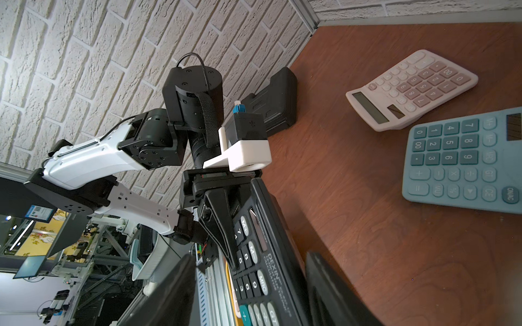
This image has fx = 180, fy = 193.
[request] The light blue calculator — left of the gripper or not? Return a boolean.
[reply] false
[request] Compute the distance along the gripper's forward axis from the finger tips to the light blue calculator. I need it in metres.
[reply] 0.149 metres
